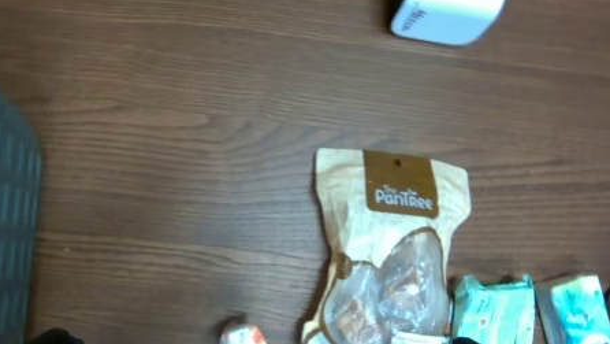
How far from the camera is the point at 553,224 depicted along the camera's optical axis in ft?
1.548

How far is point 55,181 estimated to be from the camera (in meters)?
0.379

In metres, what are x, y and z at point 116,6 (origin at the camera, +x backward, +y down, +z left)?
(-0.417, -0.158, 0.180)

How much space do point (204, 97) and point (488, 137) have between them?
11.36 inches

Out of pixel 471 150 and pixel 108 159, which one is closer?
pixel 108 159

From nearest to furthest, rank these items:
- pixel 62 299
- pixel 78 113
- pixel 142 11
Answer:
pixel 62 299
pixel 78 113
pixel 142 11

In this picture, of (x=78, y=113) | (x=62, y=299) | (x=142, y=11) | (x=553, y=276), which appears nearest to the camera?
(x=62, y=299)

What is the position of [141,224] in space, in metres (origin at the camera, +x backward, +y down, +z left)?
(-0.389, 0.047, 0.148)

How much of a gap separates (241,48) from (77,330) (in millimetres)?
301

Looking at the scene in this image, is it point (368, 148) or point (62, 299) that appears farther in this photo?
point (368, 148)

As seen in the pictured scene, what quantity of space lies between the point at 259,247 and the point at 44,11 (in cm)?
29.9

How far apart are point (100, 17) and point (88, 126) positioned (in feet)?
0.351

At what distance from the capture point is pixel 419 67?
0.470 metres

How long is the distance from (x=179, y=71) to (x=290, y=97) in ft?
0.356

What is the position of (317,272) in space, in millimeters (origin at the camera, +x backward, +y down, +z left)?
(-414, 93, -11)

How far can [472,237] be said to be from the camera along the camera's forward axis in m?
0.451

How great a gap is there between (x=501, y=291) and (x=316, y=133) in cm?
22.1

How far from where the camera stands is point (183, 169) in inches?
15.93

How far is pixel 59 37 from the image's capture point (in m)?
0.401

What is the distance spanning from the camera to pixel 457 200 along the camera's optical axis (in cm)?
43.3

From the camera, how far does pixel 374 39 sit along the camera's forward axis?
46.5 cm

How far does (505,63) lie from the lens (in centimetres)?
49.0
